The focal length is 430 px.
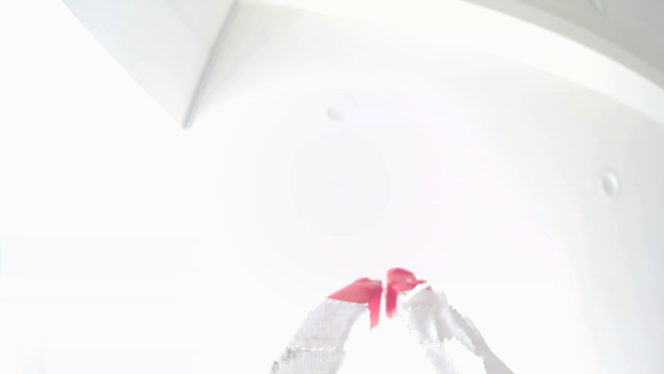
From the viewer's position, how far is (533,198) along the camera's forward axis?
0.962 ft

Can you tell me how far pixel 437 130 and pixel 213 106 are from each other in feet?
0.552

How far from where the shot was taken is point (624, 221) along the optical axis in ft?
0.941

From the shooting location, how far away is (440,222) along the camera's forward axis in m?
0.292

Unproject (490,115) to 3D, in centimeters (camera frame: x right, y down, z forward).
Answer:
(10.8, -6.1, 30.6)

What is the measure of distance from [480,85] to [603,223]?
0.152 meters

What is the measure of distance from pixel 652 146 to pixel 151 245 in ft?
1.417

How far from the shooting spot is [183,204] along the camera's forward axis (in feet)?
0.954

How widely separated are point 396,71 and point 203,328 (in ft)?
0.786

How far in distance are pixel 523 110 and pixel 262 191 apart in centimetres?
20.8

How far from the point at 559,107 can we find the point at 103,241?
0.379 metres

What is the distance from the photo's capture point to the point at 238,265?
286 mm

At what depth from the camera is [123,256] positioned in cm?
28.0

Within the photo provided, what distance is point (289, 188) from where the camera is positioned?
294 mm

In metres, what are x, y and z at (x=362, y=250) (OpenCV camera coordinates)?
(0.009, 0.037, 0.289)

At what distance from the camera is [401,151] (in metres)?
0.300

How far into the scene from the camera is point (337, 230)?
291 millimetres

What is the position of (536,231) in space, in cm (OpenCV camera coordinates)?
(13.9, 2.6, 29.0)
